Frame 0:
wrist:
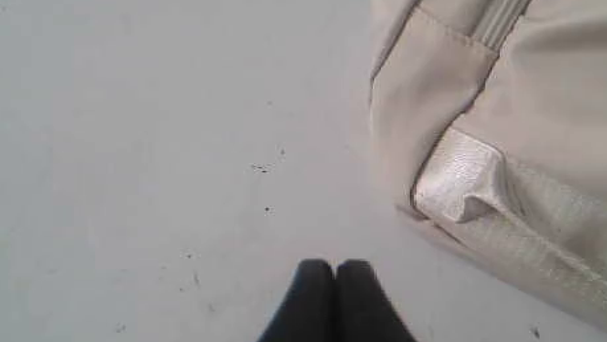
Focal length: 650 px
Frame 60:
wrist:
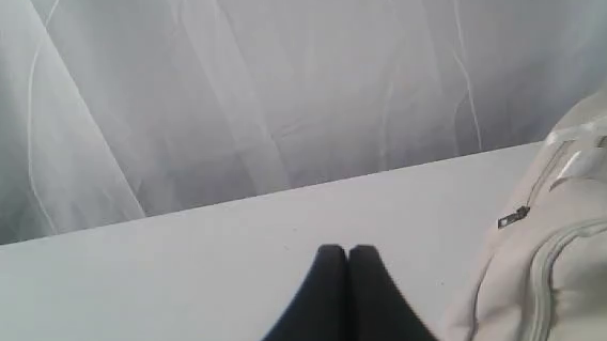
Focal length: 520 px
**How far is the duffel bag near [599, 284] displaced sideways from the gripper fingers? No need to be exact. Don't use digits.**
Fourteen centimetres to the right.

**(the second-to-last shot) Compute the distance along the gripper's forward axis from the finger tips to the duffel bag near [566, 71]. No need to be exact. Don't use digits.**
Fifteen centimetres.

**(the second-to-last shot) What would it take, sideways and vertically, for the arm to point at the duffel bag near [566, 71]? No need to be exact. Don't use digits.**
Nine centimetres to the right and zero centimetres up.

